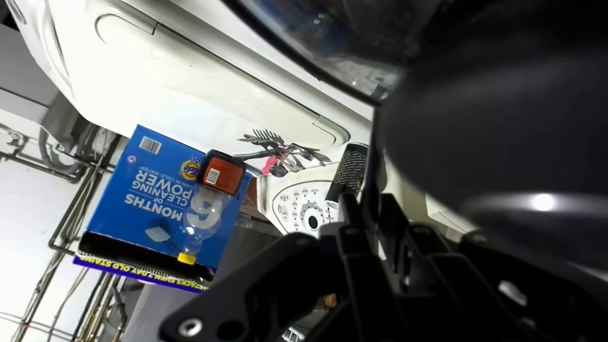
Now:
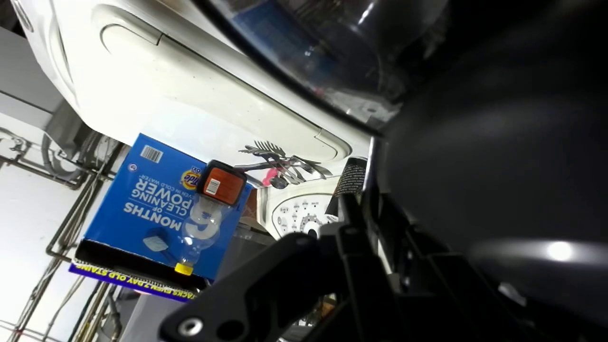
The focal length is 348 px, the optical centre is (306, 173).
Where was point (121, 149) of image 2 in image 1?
[119, 141]
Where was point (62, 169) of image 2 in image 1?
[60, 163]
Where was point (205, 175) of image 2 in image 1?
[204, 165]
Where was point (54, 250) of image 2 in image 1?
[56, 243]
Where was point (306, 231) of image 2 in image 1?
[306, 218]
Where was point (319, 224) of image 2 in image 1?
[320, 211]
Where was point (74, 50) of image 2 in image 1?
[69, 41]
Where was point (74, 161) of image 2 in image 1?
[72, 155]
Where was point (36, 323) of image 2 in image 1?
[42, 316]
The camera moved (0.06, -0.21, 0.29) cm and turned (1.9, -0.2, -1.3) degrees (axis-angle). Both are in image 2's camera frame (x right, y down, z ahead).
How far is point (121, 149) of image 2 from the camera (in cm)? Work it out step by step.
In image 1: (119, 141)
Lens distortion: small
With the camera's turn undone = (119, 141) rotated by (-1.9, 0.2, 1.3) degrees = (122, 148)
Shift in x = 122 - 121 = 1 px, too small to triangulate
Estimated depth: about 215.6 cm
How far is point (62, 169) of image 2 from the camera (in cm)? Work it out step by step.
In image 1: (60, 163)
Lens distortion: small
With the camera's turn undone = (60, 163) rotated by (-1.9, 0.2, 1.3) degrees = (62, 169)
Shift in x = 62 - 62 = 0 px, too small to triangulate
Estimated depth: about 202.6 cm
